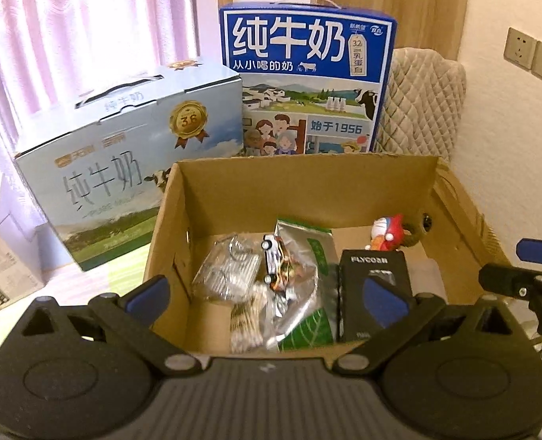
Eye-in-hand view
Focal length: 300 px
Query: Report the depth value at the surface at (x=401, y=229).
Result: Around 35.8 cm.
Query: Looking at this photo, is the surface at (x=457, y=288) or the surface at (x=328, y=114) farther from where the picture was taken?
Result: The surface at (x=328, y=114).
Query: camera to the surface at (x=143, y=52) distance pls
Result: Around 95.5 cm.
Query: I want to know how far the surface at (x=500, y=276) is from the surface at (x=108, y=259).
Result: Around 42.8 cm.
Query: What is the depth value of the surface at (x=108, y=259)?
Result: Around 36.2 cm.
